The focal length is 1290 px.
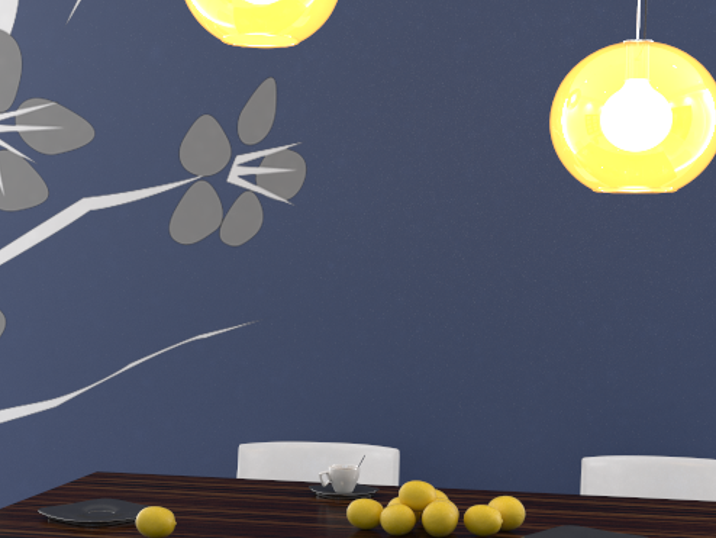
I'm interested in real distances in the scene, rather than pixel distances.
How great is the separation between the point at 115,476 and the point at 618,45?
1.77 metres

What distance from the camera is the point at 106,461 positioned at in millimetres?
4561

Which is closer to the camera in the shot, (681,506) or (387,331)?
(681,506)

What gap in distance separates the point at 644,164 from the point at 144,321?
7.87 ft

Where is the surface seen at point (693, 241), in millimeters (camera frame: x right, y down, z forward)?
(1085, -88, 4165)

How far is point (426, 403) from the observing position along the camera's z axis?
171 inches

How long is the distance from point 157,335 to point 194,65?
0.95 meters

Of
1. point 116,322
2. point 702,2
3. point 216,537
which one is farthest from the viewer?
point 116,322

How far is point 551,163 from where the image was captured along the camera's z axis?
4.25 m

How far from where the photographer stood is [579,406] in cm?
423

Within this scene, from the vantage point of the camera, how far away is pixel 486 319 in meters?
4.30

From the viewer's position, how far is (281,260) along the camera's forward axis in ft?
14.5

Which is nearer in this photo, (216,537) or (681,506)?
(216,537)

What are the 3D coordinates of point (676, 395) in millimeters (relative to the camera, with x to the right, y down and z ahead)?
(1035, 411, 4170)

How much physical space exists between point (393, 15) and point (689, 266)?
1286 millimetres

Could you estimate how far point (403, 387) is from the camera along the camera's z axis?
4.35 metres

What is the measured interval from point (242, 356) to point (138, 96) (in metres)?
0.98

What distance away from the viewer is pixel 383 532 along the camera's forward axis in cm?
277

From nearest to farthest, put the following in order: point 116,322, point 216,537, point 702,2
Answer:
point 216,537, point 702,2, point 116,322

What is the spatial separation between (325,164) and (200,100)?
0.50m

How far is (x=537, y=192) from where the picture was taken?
4264 mm

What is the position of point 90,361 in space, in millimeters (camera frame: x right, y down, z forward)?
(-954, 331, 4574)

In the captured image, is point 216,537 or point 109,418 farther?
point 109,418
